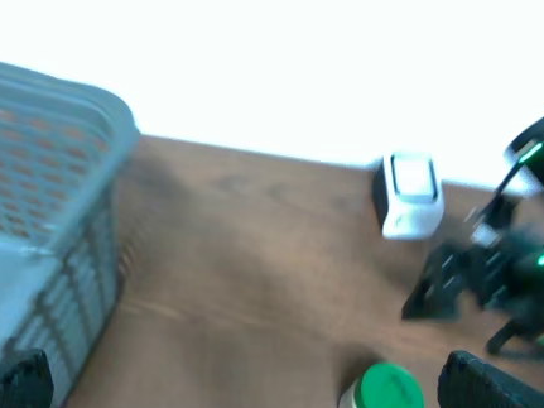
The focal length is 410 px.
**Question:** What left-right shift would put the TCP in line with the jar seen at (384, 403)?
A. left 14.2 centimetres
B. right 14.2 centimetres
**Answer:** B.

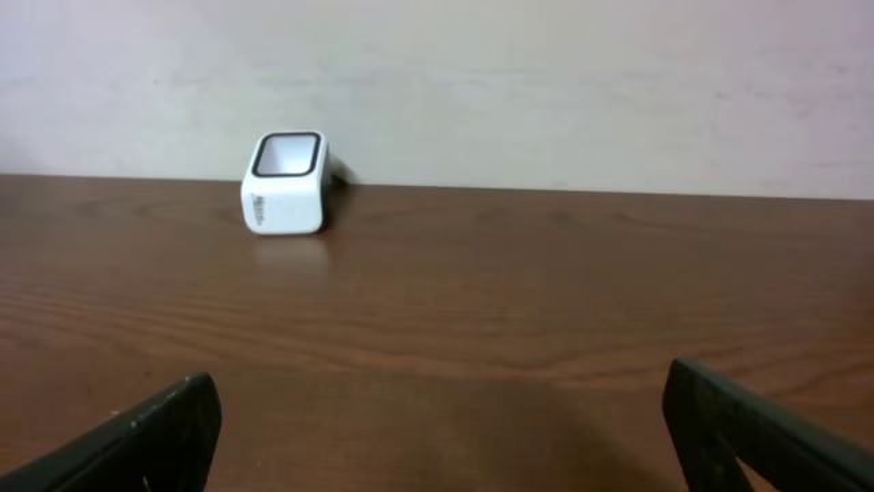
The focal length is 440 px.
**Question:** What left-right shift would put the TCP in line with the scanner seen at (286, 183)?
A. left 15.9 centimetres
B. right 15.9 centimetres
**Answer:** A.

